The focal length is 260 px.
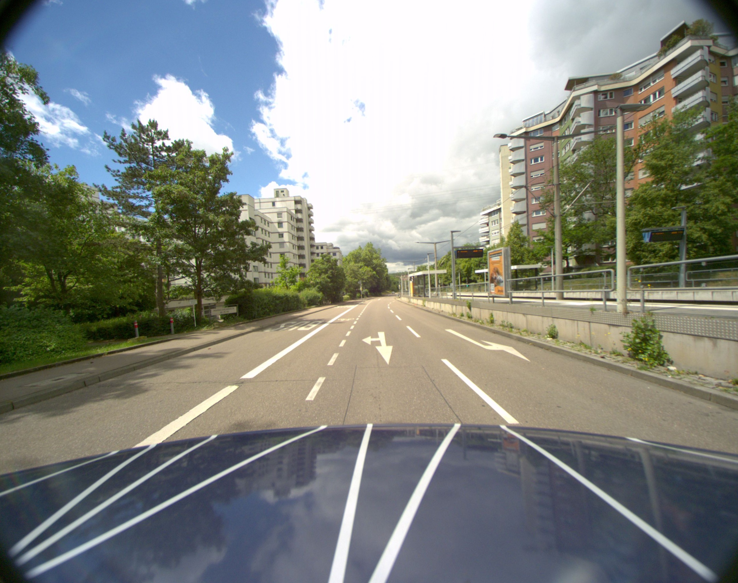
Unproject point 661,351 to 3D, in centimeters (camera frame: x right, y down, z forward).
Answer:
(489, 95, 435)

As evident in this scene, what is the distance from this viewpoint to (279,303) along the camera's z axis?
67.8 ft

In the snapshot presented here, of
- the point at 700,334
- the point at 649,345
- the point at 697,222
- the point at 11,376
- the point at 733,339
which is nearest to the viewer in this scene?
the point at 733,339

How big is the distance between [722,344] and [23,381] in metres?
12.5

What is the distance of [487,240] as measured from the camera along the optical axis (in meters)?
79.8

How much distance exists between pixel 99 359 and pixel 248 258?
26.2 feet

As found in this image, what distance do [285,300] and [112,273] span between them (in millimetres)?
12319

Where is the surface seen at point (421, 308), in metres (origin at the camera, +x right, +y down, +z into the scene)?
(4.67, 1.31, 23.65)

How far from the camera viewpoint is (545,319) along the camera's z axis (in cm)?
735

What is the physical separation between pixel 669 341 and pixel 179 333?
17.7 metres

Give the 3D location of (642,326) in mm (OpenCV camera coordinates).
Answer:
(4873, 571, 4646)

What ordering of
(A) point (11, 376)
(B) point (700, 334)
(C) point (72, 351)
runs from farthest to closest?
(C) point (72, 351)
(A) point (11, 376)
(B) point (700, 334)

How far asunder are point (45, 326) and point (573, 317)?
1511cm

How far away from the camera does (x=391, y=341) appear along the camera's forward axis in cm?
902

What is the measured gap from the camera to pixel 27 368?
248 inches

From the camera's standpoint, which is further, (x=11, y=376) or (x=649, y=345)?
(x=11, y=376)

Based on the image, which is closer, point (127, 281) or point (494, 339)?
point (494, 339)

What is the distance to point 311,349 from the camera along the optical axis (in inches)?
319

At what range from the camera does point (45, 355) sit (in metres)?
7.32

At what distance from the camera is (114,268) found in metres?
22.5

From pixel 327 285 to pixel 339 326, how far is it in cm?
2431

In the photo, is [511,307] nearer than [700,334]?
No

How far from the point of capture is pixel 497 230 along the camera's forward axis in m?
75.5
